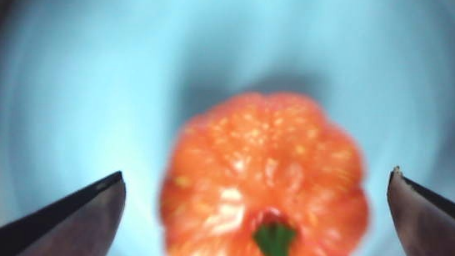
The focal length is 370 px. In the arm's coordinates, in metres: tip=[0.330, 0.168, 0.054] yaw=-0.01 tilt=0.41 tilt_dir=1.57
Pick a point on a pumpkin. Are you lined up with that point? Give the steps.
Pumpkin: pixel (264, 194)
Where the gripper would land: (258, 181)
Error right in the picture ≈ 0.003 m
Error up in the picture ≈ -0.004 m
Picture right, in the arm's axes = (cos(yaw), sin(yaw)) = (cos(-0.01), sin(-0.01)) = (1.000, -0.010)
Picture up, in the arm's axes = (-sin(yaw), cos(yaw)) = (0.010, 1.000)
Move = error right * picture right + error up * picture up = 0.003 * (1.000, -0.010) + (-0.004) * (0.010, 1.000) = (0.003, -0.004) m
Goal = tip + move = (0.330, 0.168) + (0.003, -0.004) = (0.333, 0.164) m
Length of the move = sqrt(0.003^2 + (-0.004)^2) = 0.005 m
Lined up (within 0.02 m)? 0.005 < 0.02, so yes
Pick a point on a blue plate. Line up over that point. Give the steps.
Blue plate: pixel (235, 18)
Where the gripper would land: (258, 181)
Error right in the picture ≈ -0.012 m
Error up in the picture ≈ 0.071 m
Picture right, in the arm's axes = (cos(yaw), sin(yaw)) = (cos(-0.01), sin(-0.01)) = (1.000, -0.010)
Picture up, in the arm's axes = (-sin(yaw), cos(yaw)) = (0.010, 1.000)
Move = error right * picture right + error up * picture up = -0.012 * (1.000, -0.010) + 0.071 * (0.010, 1.000) = (-0.011, 0.071) m
Goal = tip + move = (0.330, 0.168) + (-0.011, 0.071) = (0.319, 0.239) m
Length of the move = sqrt((-0.011)^2 + 0.071^2) = 0.072 m
Lined up already (within 0.02 m)? 0.072 >= 0.02, so no
